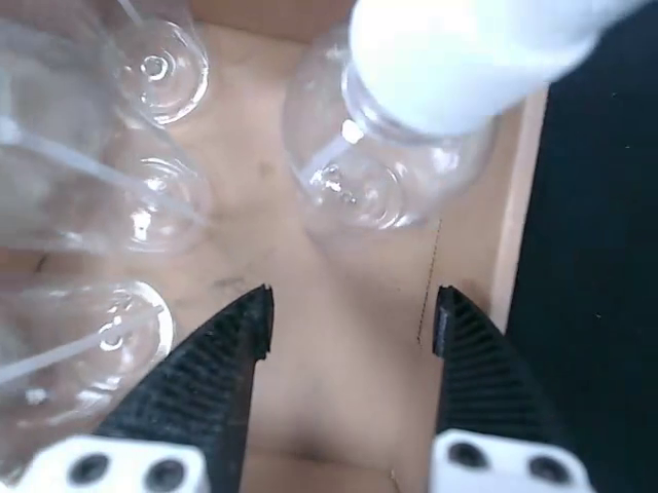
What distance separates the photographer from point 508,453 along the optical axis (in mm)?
77

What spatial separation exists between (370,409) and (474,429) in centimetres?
9.1

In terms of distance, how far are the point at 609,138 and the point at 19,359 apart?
23.4cm

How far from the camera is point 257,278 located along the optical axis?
0.173 meters

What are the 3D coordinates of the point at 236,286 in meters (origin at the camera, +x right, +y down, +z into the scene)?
(-0.032, 0.016, 0.173)

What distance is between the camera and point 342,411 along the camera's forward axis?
0.559ft

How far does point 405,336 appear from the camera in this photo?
0.173 meters

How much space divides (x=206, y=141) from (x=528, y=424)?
140 millimetres

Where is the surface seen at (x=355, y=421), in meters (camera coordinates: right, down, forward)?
(0.012, 0.065, 0.170)

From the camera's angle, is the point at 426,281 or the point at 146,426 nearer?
the point at 146,426

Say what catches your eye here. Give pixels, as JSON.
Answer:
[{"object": "capped bottle", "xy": [391, 164]}]

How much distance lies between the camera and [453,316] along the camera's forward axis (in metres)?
0.117

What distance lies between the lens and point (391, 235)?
175mm

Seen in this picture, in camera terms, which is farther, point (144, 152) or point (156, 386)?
point (144, 152)

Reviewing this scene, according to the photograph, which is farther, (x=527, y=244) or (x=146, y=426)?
(x=527, y=244)

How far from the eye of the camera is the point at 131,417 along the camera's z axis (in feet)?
0.275

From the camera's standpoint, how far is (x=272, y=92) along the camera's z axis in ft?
0.579

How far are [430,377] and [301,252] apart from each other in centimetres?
6.5
